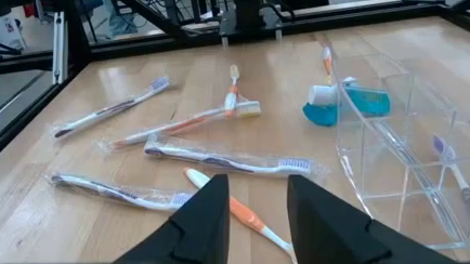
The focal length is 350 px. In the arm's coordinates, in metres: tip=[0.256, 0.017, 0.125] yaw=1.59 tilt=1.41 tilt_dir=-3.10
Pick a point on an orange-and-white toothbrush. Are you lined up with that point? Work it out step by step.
Orange-and-white toothbrush: pixel (246, 215)
Going straight down, the gripper lands: below the image
Offset right in the image ≈ -0.017 m
Offset up in the image ≈ 0.133 m
Image right, in the arm's axes = (cos(yaw), sin(yaw)) = (cos(1.59), sin(1.59)) = (-0.019, 1.000)
Image up, in the arm's axes = (-sin(yaw), cos(yaw)) = (-1.000, -0.019)
Move = offset right · image right + offset up · image up = -0.017 · (-0.019, 1.000) + 0.133 · (-1.000, -0.019) = (-0.133, -0.020) m
Goal = tip + move = (0.256, 0.017) + (-0.133, -0.020) = (0.123, -0.003) m
Length of the move = √((-0.133)² + (-0.020)²) = 0.134 m
Lined up (within 0.02 m)? 0.134 ≥ 0.02, so no
